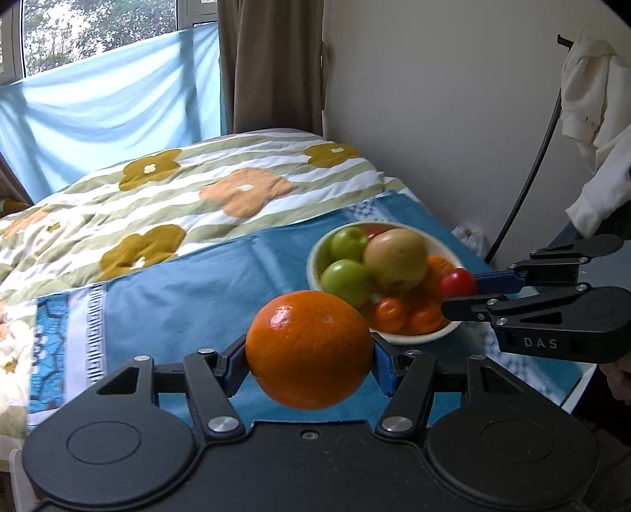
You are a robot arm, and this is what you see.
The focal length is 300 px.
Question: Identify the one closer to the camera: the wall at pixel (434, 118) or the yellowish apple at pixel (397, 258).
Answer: The yellowish apple

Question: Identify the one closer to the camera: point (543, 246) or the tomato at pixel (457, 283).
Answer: The tomato at pixel (457, 283)

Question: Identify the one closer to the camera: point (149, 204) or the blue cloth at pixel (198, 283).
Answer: The blue cloth at pixel (198, 283)

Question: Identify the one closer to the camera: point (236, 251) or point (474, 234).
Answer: Point (236, 251)

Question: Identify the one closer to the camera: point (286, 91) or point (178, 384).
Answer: Point (178, 384)

